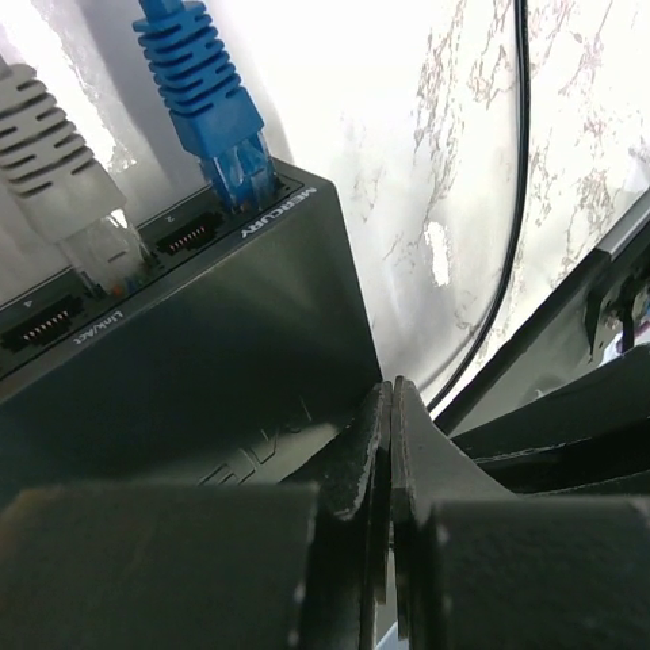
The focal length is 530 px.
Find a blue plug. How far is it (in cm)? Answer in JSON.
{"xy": [217, 121], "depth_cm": 8.9}
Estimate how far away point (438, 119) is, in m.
0.16
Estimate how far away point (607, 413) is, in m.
0.15
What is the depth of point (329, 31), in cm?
11.9
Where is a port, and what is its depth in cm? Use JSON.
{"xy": [52, 324], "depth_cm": 8.6}
